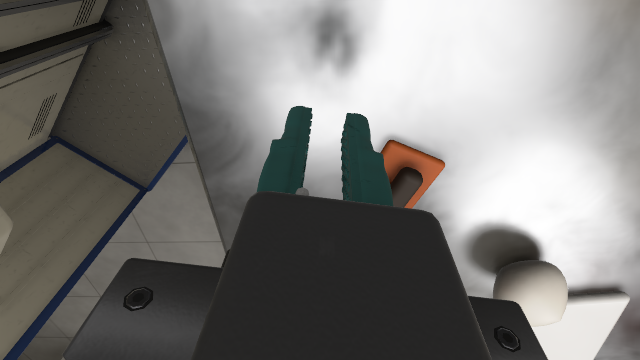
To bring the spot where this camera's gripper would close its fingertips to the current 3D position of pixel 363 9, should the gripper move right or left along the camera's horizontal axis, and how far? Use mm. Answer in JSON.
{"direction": "right", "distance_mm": 22}

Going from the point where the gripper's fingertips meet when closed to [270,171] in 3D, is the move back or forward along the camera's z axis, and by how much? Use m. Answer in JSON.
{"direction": "back", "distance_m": 0.056}

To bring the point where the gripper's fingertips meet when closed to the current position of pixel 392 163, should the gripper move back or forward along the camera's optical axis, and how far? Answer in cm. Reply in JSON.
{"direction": "forward", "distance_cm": 7.3}

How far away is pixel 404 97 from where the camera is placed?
0.715 feet

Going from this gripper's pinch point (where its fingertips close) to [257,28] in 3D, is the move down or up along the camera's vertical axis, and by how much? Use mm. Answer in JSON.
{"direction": "up", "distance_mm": 64}

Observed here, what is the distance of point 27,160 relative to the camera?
93.6 centimetres

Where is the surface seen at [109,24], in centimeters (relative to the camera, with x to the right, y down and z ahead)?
(-54.3, -40.1, 82.4)

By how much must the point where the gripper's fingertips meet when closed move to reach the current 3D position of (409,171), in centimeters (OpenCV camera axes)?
(6.0, 2.3, 6.3)

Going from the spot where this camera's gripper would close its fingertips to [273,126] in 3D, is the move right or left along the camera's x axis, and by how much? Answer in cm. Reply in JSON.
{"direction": "left", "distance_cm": 3.8}

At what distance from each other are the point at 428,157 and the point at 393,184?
3.3 centimetres

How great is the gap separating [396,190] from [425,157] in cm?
3.3

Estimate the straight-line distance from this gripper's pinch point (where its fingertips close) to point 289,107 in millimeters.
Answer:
68

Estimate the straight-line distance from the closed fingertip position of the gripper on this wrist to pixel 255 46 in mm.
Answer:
80

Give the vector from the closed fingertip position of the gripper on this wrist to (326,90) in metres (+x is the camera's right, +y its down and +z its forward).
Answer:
(0.001, -0.032, 0.051)

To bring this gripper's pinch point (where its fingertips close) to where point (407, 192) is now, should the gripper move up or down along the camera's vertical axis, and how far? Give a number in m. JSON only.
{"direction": "down", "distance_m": 0.038}

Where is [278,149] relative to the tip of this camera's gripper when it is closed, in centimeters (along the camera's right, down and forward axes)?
(-2.0, 1.7, -4.3)

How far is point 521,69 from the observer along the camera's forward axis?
0.670ft

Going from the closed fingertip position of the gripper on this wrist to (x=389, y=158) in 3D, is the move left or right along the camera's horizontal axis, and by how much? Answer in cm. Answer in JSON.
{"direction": "right", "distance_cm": 4.8}

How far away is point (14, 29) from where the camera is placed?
55.7 centimetres

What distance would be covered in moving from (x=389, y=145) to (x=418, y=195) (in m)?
0.053
